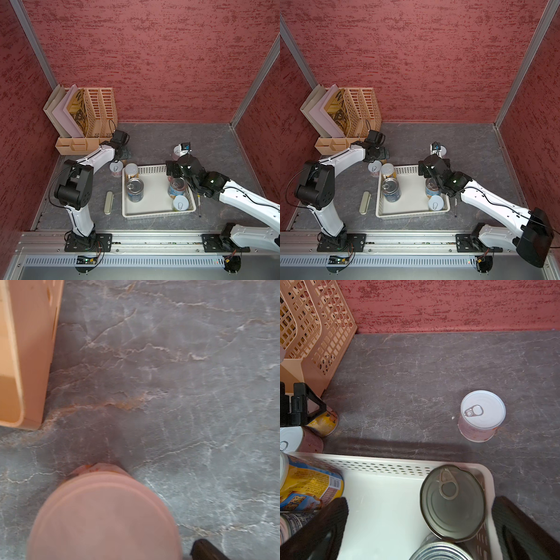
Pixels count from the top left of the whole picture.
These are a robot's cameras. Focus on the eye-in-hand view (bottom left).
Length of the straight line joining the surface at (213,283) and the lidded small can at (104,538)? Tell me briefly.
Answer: About 200 mm, straight-line.
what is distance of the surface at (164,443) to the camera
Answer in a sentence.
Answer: The depth is 170 mm.
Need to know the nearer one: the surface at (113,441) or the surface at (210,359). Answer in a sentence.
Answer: The surface at (113,441) sits closer.
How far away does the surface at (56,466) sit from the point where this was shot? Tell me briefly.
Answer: Approximately 146 mm.
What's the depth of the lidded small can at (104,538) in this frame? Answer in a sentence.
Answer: I'd say 81 mm.
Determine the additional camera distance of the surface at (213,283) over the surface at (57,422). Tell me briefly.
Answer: 43 mm, approximately.
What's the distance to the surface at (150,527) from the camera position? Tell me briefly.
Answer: Close to 86 mm.
